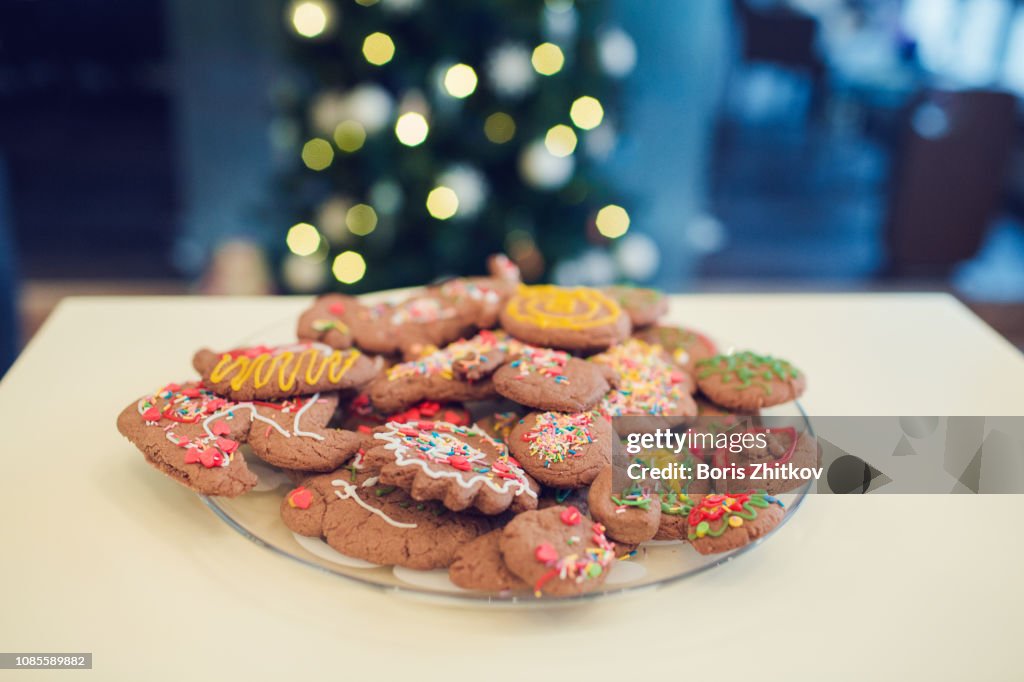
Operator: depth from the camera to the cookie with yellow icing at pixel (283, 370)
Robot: 28.7 inches.
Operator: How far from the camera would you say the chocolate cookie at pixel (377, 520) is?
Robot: 25.9 inches.
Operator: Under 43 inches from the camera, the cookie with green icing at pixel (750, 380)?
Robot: Yes.
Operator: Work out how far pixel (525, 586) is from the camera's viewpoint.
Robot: 24.7 inches.
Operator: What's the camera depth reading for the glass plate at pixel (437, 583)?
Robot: 25.1 inches.
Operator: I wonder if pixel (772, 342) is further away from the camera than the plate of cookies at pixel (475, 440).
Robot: Yes.
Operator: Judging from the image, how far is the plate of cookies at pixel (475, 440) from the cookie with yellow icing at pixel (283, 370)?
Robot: 4.2 inches.
